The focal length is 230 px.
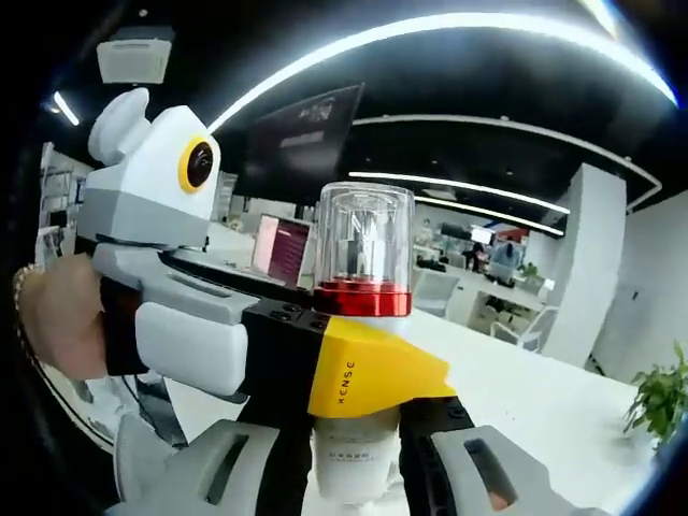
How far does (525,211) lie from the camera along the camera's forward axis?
177.61 inches

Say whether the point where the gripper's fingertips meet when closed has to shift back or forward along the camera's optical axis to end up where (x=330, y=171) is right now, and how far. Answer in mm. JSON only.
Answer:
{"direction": "forward", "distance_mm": 375}

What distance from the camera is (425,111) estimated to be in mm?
2396

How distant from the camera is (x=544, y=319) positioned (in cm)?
140.6

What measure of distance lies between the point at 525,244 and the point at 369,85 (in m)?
5.21

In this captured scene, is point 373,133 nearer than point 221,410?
No

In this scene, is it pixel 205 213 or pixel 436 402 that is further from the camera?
pixel 205 213

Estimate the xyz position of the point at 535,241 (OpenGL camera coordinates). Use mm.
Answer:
(4625, 710, -4563)

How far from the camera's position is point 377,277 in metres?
0.08

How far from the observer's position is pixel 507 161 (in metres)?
2.92

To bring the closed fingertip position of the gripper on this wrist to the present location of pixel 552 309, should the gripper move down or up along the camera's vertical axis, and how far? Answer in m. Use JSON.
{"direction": "down", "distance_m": 0.276}

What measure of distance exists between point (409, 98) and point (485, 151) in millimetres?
1596

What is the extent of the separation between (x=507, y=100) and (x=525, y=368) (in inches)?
100.13

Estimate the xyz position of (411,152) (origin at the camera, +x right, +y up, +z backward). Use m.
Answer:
(1.004, 2.222, -3.842)

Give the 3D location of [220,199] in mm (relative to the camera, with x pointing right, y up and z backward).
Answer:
(-3222, 1621, -4428)

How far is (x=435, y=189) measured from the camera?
5.41m

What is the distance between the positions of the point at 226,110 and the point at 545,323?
4864 mm

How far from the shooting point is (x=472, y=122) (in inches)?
84.05

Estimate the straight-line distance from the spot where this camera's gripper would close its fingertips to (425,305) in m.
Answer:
1.98

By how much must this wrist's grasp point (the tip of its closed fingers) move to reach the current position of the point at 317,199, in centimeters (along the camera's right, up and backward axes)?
(-11.0, 22.3, -40.0)

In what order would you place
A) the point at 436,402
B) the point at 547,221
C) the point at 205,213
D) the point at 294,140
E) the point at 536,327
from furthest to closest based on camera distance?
the point at 547,221, the point at 536,327, the point at 294,140, the point at 205,213, the point at 436,402

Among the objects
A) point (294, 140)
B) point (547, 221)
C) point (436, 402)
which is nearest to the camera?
point (436, 402)

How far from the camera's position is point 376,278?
79mm

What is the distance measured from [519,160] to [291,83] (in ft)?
11.90

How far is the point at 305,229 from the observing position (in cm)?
67.0

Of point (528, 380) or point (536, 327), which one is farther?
point (536, 327)

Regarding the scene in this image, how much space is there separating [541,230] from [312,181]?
20.516 feet
